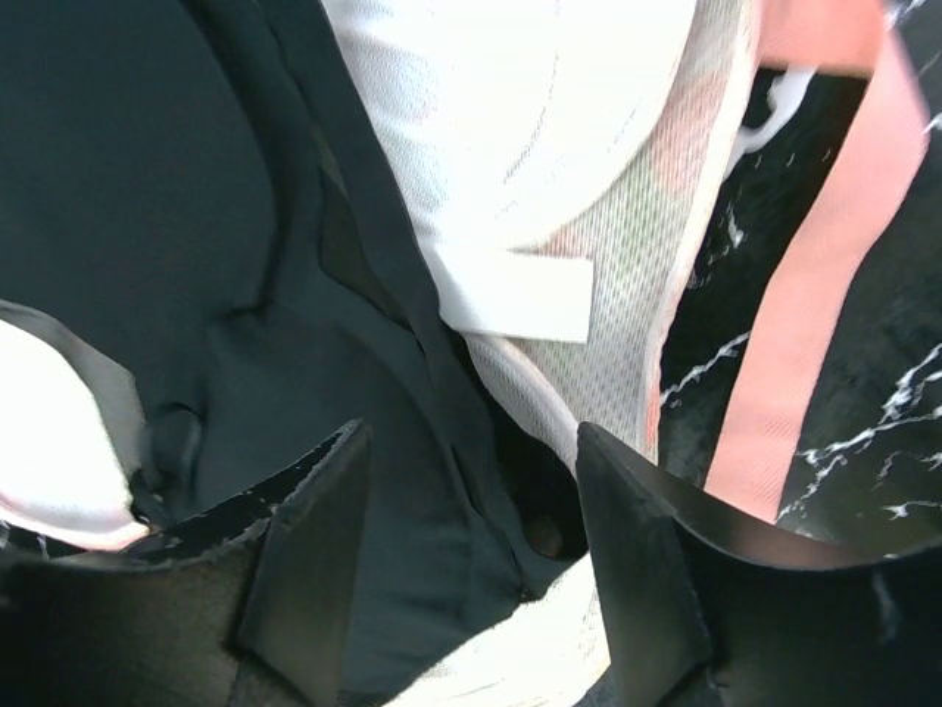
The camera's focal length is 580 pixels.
the white label how wide
(in cm) Roughly is fine. Number only. -> 2
Give an estimate of the overall length of the white label. (in cm) Roughly is fine. Number only. -> 4
Camera distance of the bra in cm? Roughly is fine. Number only. -> 16
Camera distance of the white label in cm? Roughly is fine. Number only. -> 16
distance from the white label seen at (x=515, y=296) to the bra seen at (x=501, y=118) in cm? Roughly is fine. Number only. -> 5
